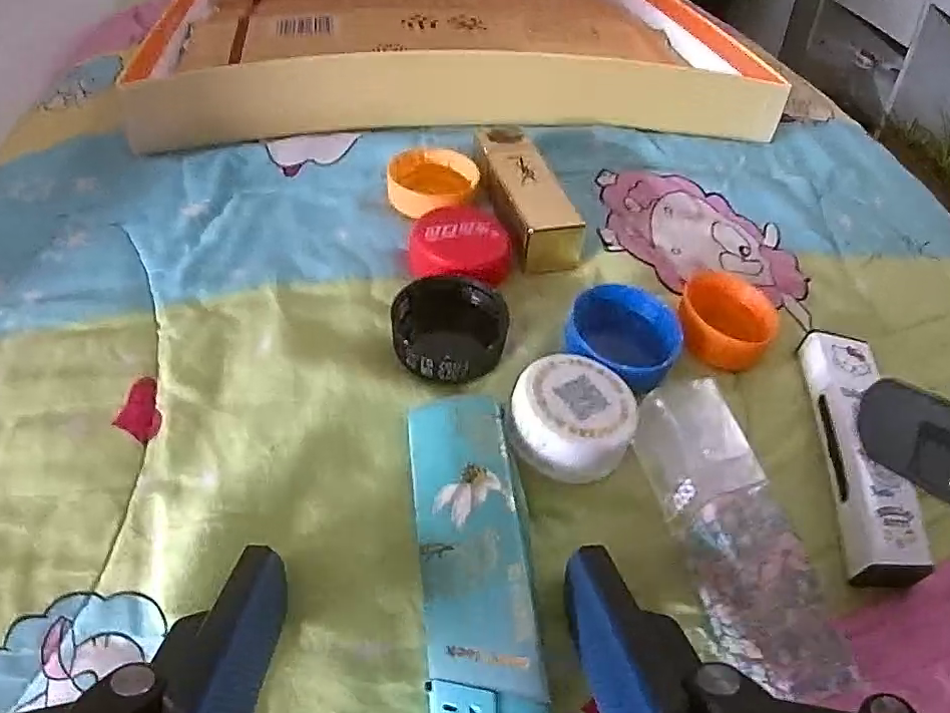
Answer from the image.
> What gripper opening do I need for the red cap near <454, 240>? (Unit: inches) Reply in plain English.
1.2 inches, roughly.
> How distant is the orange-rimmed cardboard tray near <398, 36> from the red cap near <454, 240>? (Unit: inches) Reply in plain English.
Straight line: 7.4 inches.
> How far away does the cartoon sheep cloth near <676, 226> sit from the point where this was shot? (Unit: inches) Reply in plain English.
Approximately 7.9 inches.
